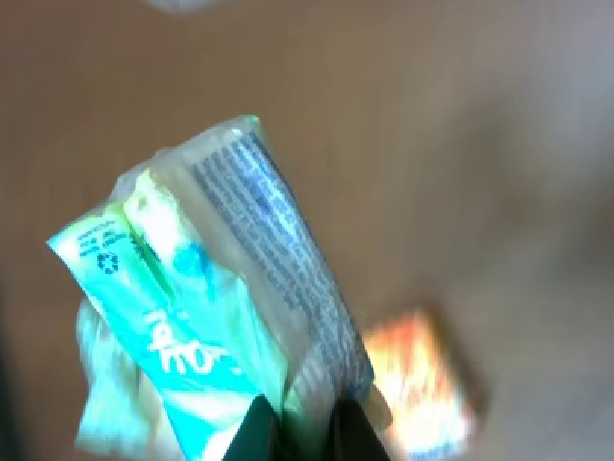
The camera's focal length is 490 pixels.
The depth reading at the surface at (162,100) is 39.4 cm.
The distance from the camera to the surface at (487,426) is 29.1 cm.
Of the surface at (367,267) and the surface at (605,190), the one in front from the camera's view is the surface at (605,190).
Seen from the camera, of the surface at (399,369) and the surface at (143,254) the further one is the surface at (399,369).
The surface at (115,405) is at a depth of 44.0 cm.
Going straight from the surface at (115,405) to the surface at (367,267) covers 27.7 cm.
